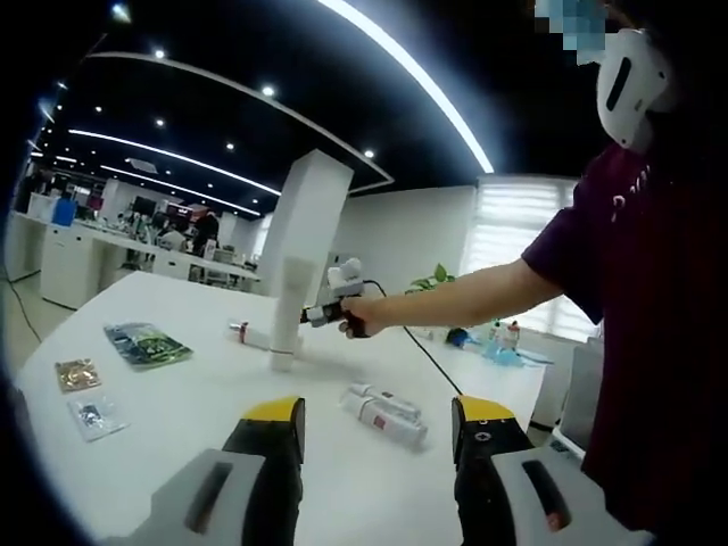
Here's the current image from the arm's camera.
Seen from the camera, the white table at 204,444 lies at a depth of 0.14 m.
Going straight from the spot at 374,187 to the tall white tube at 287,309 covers 3.81 m.
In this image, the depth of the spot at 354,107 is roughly 2.09 m.
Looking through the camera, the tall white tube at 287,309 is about 0.35 m away.
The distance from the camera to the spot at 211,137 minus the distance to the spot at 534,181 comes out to 0.53 m.
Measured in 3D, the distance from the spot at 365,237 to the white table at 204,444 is 3.75 m.
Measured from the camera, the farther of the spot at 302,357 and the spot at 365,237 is the spot at 365,237.
